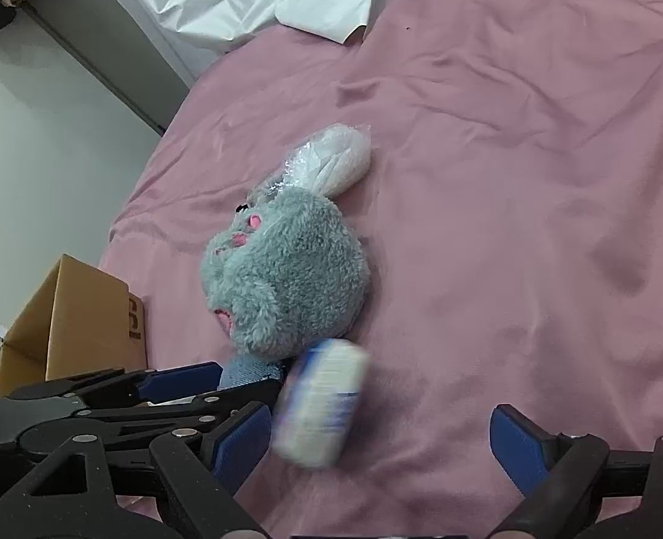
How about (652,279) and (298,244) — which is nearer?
(652,279)

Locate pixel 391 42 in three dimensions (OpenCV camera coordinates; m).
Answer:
(0.051, -0.211, 0.387)

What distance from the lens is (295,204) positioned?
233 millimetres

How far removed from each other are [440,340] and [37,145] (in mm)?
1572

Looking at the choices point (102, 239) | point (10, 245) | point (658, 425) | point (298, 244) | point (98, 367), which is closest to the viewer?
point (658, 425)

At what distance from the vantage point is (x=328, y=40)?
1.579ft

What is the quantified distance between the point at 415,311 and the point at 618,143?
0.420ft

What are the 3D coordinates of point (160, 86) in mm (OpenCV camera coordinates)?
(-627, -659, 1485)

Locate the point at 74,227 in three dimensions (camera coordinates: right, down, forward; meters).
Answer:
(-0.883, -0.156, 1.395)

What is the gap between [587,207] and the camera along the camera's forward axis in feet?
0.539

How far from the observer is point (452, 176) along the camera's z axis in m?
0.248

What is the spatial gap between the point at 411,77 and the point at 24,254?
1387 mm

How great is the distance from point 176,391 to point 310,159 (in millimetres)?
160

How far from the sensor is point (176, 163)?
1.813 feet

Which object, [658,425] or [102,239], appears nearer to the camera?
[658,425]

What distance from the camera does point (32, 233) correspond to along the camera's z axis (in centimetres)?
126.6

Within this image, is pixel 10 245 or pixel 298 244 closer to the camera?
pixel 298 244

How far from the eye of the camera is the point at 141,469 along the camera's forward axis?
0.263 feet

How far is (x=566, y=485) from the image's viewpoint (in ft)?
0.215

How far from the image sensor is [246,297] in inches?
8.18

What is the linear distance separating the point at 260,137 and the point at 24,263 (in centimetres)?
122.3

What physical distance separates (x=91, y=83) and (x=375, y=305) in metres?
1.686

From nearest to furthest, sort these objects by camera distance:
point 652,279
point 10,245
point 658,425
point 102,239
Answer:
point 658,425
point 652,279
point 10,245
point 102,239
